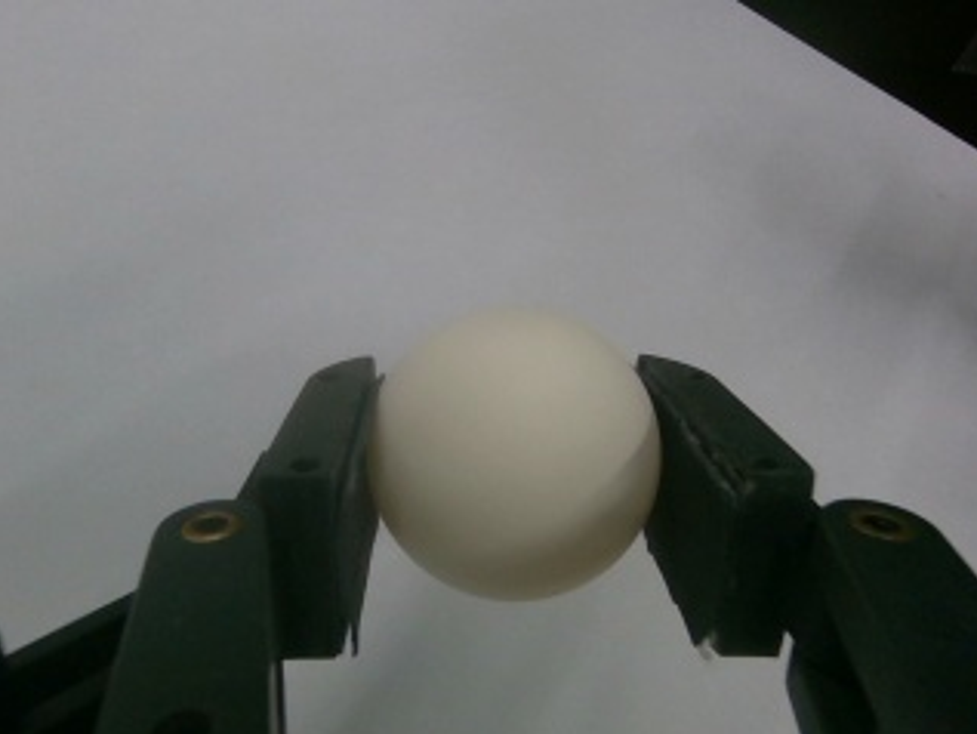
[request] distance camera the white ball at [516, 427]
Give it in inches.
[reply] 2.8in
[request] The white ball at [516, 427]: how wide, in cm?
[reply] 3.3cm
